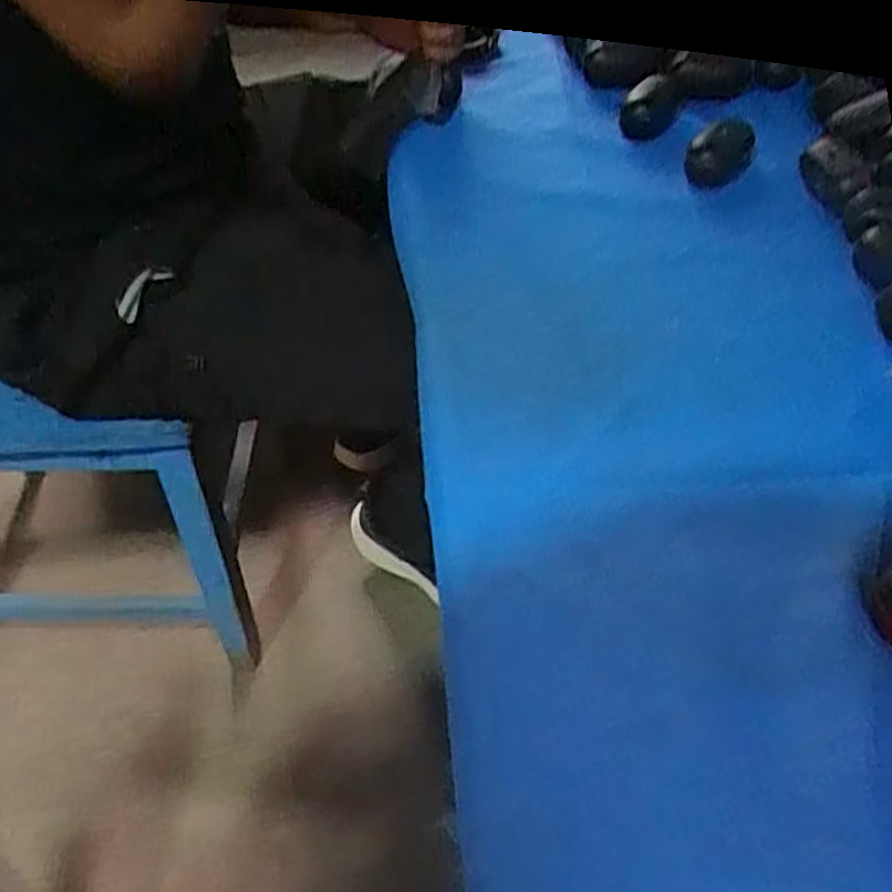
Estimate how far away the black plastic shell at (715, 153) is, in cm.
59.6
